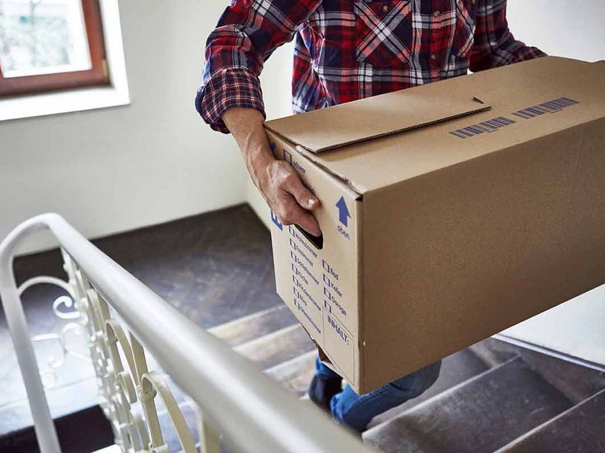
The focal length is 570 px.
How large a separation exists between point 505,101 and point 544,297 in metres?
0.30

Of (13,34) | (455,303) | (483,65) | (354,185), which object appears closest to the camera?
(354,185)

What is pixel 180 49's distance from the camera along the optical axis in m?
2.58

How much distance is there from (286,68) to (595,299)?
1643 mm

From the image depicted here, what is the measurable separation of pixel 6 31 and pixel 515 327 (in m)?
2.35

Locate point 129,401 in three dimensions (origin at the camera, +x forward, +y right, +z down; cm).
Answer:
(101, -31, 31)

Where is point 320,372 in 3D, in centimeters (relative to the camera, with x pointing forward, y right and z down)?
(140, 4, 36)

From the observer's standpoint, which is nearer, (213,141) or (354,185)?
(354,185)

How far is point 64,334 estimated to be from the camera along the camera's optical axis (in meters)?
2.02

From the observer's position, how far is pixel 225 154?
2917 mm

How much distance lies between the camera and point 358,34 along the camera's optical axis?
0.96 m

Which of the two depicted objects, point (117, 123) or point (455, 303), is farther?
point (117, 123)

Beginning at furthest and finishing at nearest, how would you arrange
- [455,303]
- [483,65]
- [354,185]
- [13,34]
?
[13,34], [483,65], [455,303], [354,185]

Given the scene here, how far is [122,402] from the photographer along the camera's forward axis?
110 cm

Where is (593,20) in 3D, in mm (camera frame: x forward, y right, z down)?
(1167, 590, -420)

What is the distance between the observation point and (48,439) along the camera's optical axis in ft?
5.05

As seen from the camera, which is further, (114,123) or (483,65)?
(114,123)

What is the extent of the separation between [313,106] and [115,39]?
1.78 metres

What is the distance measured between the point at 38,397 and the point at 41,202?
1348mm

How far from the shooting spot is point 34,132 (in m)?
2.47

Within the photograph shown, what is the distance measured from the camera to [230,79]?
2.88 feet

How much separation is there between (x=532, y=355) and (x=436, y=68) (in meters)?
0.86

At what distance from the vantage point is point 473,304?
31.2 inches
